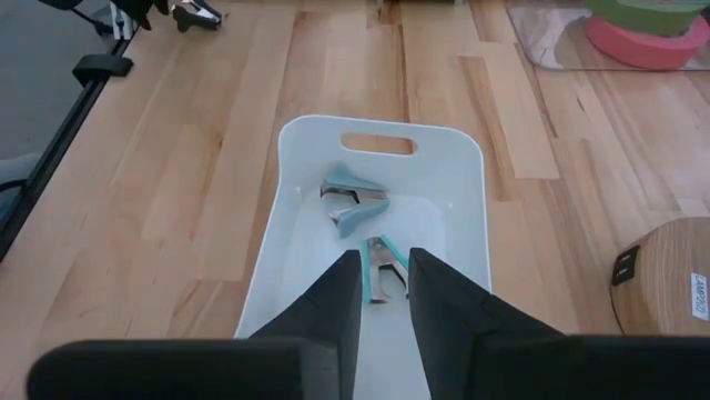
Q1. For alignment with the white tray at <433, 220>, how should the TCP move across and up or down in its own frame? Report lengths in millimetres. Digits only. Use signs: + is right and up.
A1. 56, -62

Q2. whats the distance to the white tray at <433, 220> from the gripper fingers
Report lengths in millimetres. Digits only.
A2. 196

